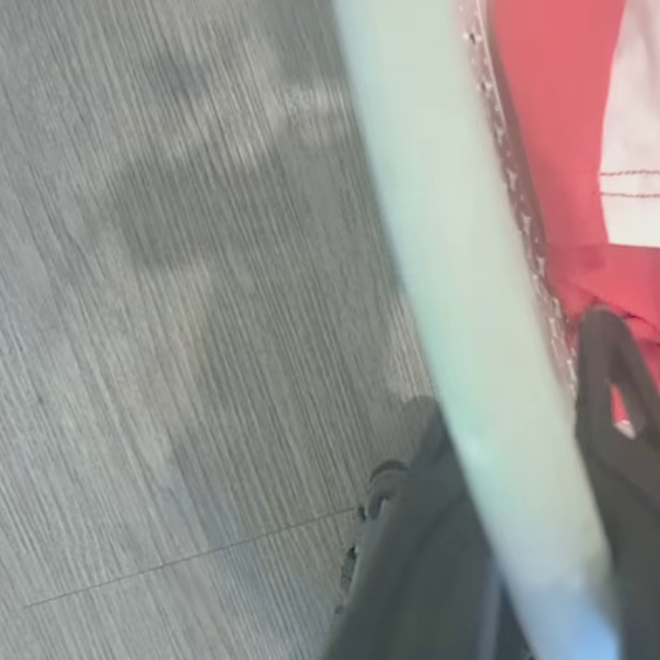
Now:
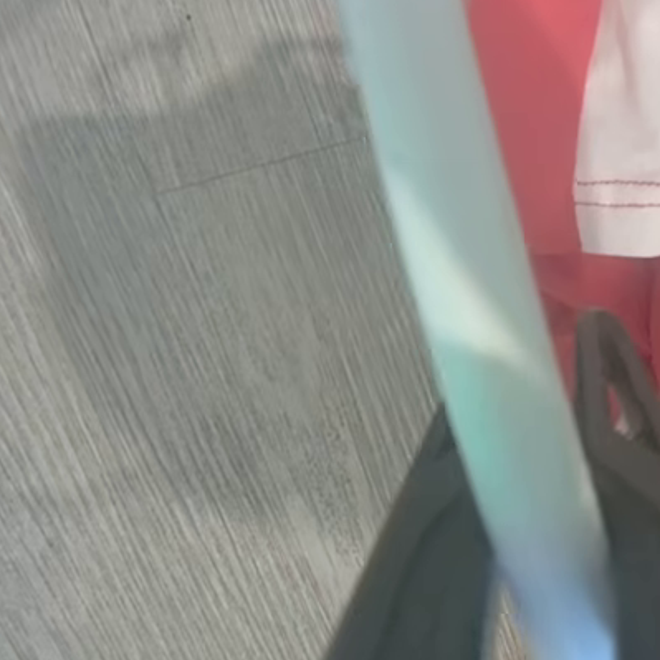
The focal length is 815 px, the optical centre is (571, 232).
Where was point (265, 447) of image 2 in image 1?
[250, 51]
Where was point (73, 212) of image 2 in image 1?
out of view
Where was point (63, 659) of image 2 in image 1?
[83, 223]
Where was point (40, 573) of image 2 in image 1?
[72, 143]
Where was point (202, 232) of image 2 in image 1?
out of view
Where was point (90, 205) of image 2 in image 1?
out of view
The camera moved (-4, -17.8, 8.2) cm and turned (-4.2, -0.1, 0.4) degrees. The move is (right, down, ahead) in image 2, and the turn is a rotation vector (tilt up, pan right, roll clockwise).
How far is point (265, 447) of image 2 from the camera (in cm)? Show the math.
Match in image 1: (250, 51)
Lens distortion: small
With the camera's turn undone = (250, 51) rotated by (4.2, 0.1, -0.4) degrees = (244, -10)
Disparity in y = -10 - 447 = -457 px
Pixels from centre = -10 - 232 = -242 px
Depth = (focal length × move down - pixels from centre × move ahead) / disparity = (815 × (-17.8) - (-242) × 8.2) / (-457) = (-14507 - (-1984.4)) / (-457) = -12522.6 / (-457) = 27.4 cm
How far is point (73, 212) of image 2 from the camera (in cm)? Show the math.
Match in image 1: out of view, so can't triangulate
Depth by eye ≈ 24.3 cm
